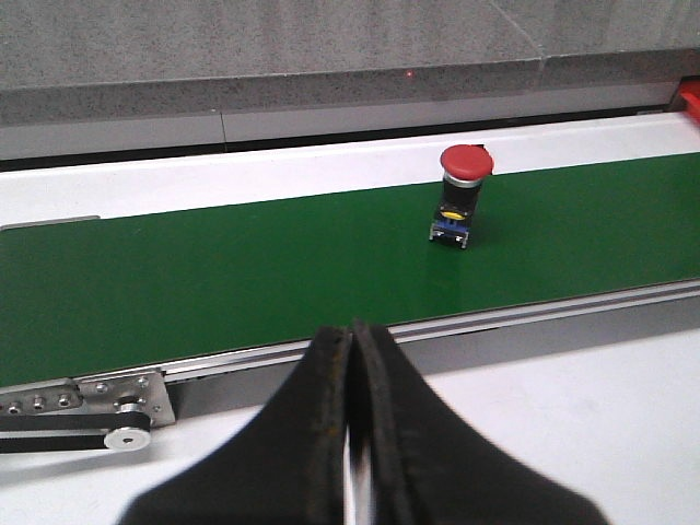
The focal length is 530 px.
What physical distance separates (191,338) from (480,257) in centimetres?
22.1

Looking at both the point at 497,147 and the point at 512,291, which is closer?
the point at 512,291

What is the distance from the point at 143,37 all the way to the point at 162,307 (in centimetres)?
39.1

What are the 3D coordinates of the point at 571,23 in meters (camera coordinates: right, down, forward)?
(0.283, -0.276, 0.695)

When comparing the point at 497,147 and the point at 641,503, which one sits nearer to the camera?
the point at 641,503

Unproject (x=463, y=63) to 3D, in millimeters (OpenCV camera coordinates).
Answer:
(126, -196, 605)

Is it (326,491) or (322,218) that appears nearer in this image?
(326,491)

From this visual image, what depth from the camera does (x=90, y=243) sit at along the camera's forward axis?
418mm

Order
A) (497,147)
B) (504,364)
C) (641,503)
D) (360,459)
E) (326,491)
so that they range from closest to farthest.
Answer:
(326,491)
(360,459)
(641,503)
(504,364)
(497,147)

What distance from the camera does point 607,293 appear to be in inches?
15.59

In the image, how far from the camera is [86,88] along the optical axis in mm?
542

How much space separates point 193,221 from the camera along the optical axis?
1.443 feet

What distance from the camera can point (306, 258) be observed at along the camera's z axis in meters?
0.414

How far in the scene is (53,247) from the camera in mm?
413

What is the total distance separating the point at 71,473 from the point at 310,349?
1.109 feet

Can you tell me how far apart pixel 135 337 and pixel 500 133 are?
1.646ft

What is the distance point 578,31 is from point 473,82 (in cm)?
17.2

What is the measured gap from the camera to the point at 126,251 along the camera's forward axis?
1.355 ft

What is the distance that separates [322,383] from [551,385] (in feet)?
1.232

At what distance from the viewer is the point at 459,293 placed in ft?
1.283

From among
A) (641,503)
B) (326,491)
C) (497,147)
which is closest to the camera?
(326,491)

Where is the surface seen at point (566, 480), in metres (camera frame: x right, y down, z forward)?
(0.145, 0.163, 0.364)

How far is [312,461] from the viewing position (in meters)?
0.067
